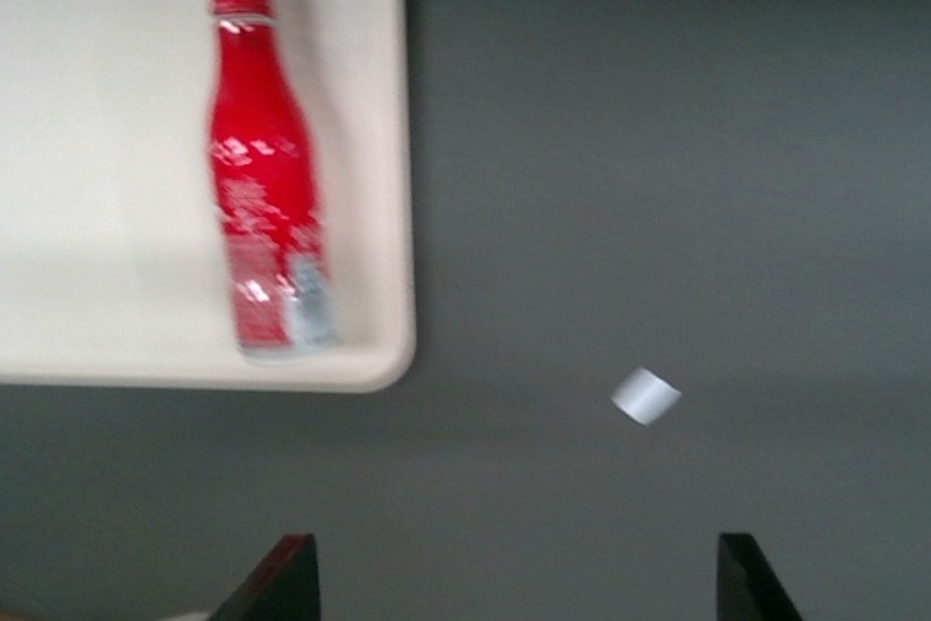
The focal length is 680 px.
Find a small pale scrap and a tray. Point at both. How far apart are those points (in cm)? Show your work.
Small pale scrap: pixel (646, 394), depth: about 40.5 cm
Tray: pixel (87, 314), depth: about 39.4 cm
Gap in the image plane: about 33.2 cm
Depth gap = 40.5 - 39.4 = 1.1 cm
Total distance = sqrt(gap in the image plane^2 + depth gap^2) = sqrt(33.2^2 + 1.1^2) = 33.2 cm
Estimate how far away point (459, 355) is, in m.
0.40
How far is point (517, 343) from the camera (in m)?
0.40
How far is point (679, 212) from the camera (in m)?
0.38
